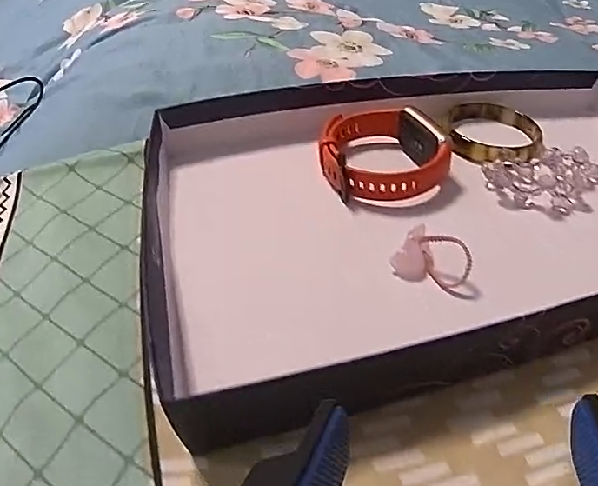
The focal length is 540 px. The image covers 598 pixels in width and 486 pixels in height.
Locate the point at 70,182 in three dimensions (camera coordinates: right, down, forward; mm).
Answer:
(-135, -35, 290)

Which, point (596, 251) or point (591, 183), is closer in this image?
point (596, 251)

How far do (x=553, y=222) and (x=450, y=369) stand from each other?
0.117 meters

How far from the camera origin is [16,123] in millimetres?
551

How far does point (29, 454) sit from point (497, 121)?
0.313m

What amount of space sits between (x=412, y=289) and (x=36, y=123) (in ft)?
1.445

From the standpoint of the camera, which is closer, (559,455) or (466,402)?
(559,455)

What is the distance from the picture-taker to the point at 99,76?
524 mm

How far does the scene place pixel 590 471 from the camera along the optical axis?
89mm

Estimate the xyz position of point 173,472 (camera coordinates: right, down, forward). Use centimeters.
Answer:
(-4.5, 7.2, 16.1)

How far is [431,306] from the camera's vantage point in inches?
8.15

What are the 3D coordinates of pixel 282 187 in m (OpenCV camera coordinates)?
(-0.009, -0.028, 0.273)

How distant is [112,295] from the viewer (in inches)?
8.81

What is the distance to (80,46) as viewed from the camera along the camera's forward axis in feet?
2.105

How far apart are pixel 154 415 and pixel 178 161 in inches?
6.17

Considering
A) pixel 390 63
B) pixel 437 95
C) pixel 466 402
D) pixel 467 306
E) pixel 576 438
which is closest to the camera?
pixel 576 438

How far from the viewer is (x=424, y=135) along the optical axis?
0.267m

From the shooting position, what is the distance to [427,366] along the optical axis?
0.537ft

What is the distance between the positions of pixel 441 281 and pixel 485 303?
0.070ft

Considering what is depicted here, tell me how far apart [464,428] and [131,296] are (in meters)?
0.145

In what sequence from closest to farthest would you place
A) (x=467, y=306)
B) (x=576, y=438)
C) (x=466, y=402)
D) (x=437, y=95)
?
1. (x=576, y=438)
2. (x=466, y=402)
3. (x=467, y=306)
4. (x=437, y=95)

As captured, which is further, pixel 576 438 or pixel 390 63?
pixel 390 63

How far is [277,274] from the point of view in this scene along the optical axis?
8.91 inches
